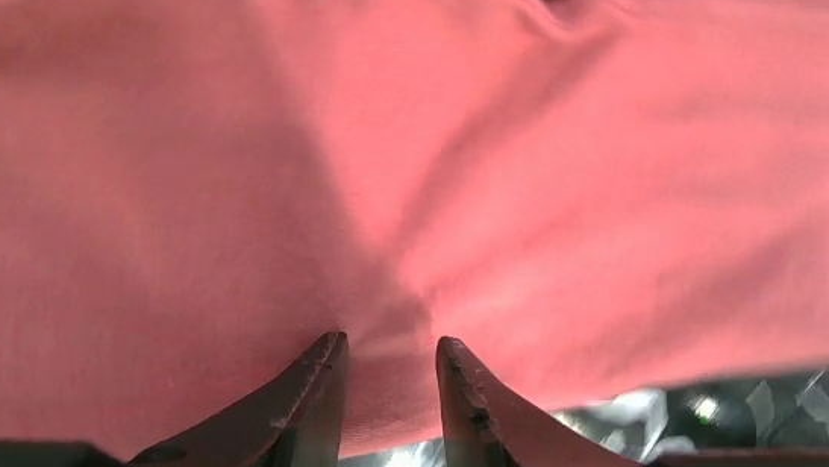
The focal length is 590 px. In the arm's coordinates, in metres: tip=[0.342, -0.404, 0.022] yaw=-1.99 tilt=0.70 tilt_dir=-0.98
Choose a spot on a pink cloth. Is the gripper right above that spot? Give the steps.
Pink cloth: pixel (569, 140)
Spot straight below the gripper: (376, 344)
Offset right in the picture ≈ 0.057 m
Offset up in the picture ≈ 0.052 m
Picture right, in the arm's axes = (cos(yaw), sin(yaw)) = (cos(-1.99), sin(-1.99)) = (-0.407, -0.913)
Picture up, in the arm's axes = (-sin(yaw), cos(yaw)) = (0.913, -0.407)
Move = offset right * picture right + offset up * picture up = 0.057 * (-0.407, -0.913) + 0.052 * (0.913, -0.407) = (0.024, -0.073) m
Target = tip + move = (0.342, -0.404) + (0.024, -0.073) = (0.366, -0.477) m
Length of the move = sqrt(0.024^2 + (-0.073)^2) = 0.077 m
Lined up (within 0.02 m)? 0.077 >= 0.02, so no
